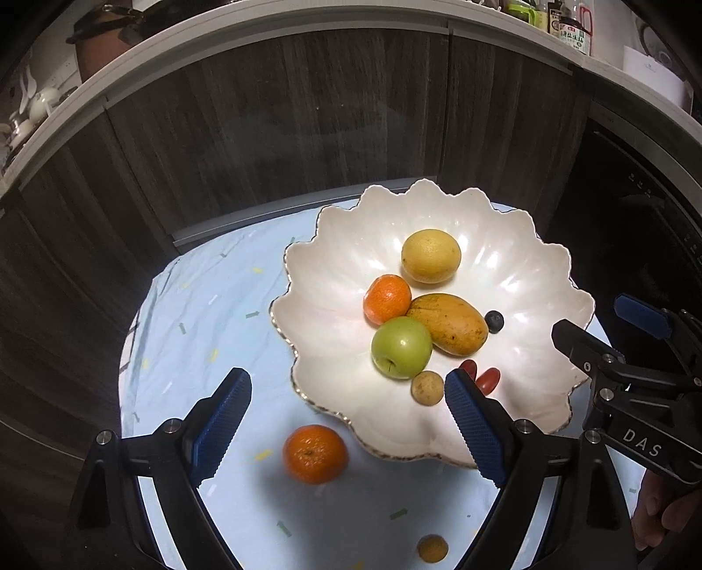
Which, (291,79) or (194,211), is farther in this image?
(194,211)

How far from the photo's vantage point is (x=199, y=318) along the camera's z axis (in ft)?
0.903

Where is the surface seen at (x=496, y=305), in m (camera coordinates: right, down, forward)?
(0.157, 0.008, 0.253)

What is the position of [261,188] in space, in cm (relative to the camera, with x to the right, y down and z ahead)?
(-16.2, -20.8, 46.1)

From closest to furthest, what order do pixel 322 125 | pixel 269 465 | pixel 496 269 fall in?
pixel 269 465
pixel 496 269
pixel 322 125

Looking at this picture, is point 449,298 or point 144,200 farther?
point 144,200

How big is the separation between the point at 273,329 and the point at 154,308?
178mm

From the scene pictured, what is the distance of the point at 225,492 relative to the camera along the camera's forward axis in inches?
6.59

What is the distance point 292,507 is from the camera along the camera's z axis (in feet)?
0.536

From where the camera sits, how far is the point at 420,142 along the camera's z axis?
17.48 inches

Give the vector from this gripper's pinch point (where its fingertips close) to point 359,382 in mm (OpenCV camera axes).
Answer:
(11, 35, 85)

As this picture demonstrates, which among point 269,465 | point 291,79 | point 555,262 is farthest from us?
point 291,79

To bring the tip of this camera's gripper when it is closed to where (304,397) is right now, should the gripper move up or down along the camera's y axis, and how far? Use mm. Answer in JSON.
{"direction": "down", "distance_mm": 26}

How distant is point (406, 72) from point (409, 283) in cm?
36.7

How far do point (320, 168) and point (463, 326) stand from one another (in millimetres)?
392

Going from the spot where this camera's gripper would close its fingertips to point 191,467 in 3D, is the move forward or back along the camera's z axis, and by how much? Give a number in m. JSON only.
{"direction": "back", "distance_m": 0.074}

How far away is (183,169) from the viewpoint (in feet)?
1.243

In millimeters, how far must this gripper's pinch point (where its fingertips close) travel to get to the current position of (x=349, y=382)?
85

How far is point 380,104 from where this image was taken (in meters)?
0.372

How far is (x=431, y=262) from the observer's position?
0.238 m

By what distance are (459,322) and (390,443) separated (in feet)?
0.372

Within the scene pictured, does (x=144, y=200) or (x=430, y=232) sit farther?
(x=144, y=200)

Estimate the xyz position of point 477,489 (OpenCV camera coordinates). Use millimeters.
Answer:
(105, 154, 158)

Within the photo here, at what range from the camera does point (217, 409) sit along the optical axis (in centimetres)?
7.9

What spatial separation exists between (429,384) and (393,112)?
43.8 cm

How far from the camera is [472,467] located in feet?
0.395

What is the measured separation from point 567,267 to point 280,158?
458 mm
